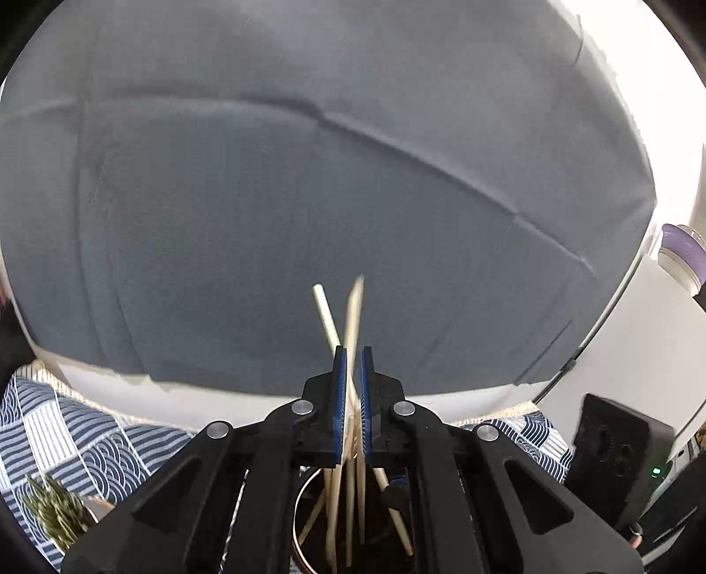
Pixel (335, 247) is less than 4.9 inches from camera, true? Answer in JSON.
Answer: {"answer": false}
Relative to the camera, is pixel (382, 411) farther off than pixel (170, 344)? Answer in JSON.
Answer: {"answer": false}
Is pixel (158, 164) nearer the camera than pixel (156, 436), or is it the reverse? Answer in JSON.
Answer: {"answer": "pixel (158, 164)"}
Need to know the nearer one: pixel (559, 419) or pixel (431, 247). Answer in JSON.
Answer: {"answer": "pixel (431, 247)"}
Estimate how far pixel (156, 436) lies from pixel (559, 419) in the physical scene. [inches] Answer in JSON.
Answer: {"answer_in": 39.1}
